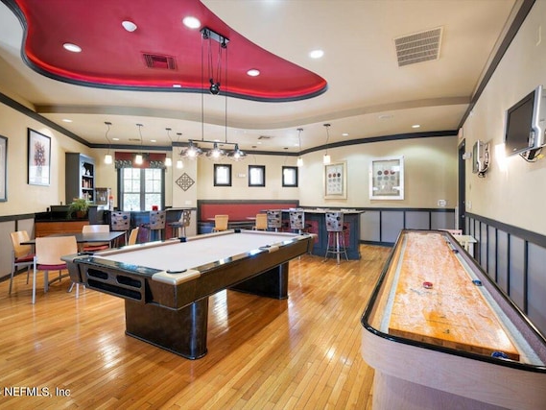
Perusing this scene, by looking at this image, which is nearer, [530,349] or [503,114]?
[530,349]

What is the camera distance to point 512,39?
8.72ft

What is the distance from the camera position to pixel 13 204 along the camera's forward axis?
4633 mm

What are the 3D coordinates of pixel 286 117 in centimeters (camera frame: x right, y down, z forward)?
(31, -201, 631)

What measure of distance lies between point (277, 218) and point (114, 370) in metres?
4.83

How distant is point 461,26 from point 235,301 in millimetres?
4044

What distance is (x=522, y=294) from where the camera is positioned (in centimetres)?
241

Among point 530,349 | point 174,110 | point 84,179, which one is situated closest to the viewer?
point 530,349

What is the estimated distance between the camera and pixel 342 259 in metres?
5.96

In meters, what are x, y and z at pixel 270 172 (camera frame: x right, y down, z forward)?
(-0.10, -1.14, 9.59)

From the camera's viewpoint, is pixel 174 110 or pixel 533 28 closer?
pixel 533 28

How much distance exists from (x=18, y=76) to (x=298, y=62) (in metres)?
4.15

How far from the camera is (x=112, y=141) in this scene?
8.00 meters

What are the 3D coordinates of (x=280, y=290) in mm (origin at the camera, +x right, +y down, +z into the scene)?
(101, 1127, 3623)

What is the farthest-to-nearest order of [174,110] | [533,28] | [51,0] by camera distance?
[174,110], [51,0], [533,28]

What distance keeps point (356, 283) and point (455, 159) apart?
4.55 metres

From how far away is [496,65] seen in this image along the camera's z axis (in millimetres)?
3196

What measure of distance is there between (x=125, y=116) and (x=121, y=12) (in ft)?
9.72

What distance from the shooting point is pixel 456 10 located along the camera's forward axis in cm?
263

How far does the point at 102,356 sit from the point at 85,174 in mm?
6601

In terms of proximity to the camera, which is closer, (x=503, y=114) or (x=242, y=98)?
(x=503, y=114)

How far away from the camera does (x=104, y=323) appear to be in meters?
2.95

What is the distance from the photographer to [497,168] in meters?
3.10
